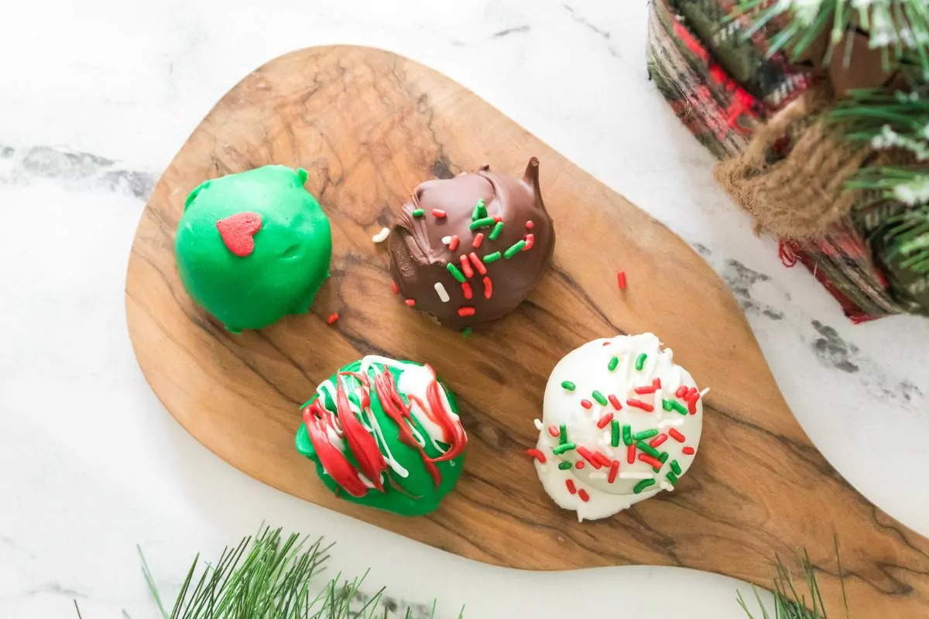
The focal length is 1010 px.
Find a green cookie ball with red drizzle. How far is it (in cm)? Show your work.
Pixel: (385, 436)
Opposite edges: (315, 395), (458, 477)
Span in pixels = √((458 − 315)² + (477 − 395)²) = 165 px
Physical span ≈ 3.9 cm
Distance from the camera = focal length × physical span / span in pixels = 1010 × 3.9 / 165 = 23.9 cm
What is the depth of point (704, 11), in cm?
19.7
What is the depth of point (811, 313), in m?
0.258
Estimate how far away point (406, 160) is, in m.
0.256
